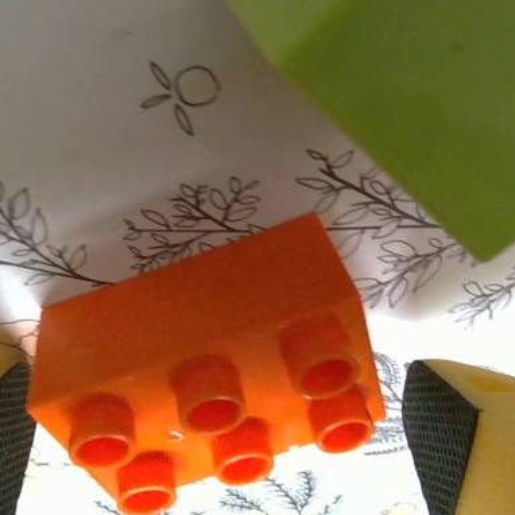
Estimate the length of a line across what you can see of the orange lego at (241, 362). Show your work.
Physical size ≈ 4.7 cm
Edge pixels: (50, 431), (364, 319)
Size in the image = sqrt((364 - 50)^2 + (431 - 319)^2) = 333 px
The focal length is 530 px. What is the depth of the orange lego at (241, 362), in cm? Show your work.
Depth = focal length * physical size / size in the image = 530 * 4.7 / 333 = 7.5 cm
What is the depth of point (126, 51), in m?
0.065
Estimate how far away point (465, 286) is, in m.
0.099
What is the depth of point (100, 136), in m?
0.070
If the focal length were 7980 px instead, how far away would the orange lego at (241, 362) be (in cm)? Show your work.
Depth = focal length * physical size / size in the image = 7980 * 4.7 / 333 = 112.6 cm
